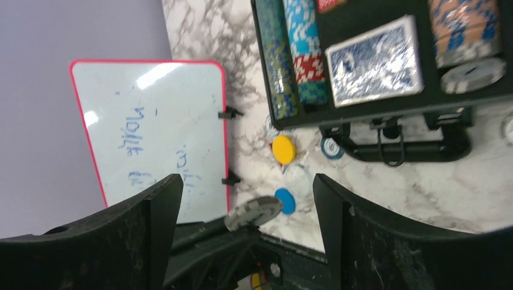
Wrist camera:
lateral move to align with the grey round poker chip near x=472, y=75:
7 inches right.
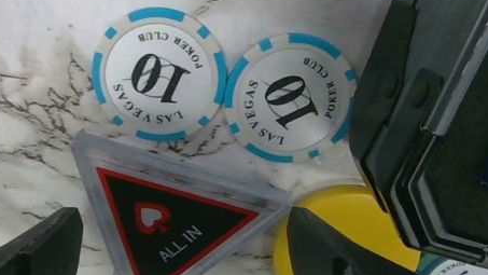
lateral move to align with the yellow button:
2 inches right.
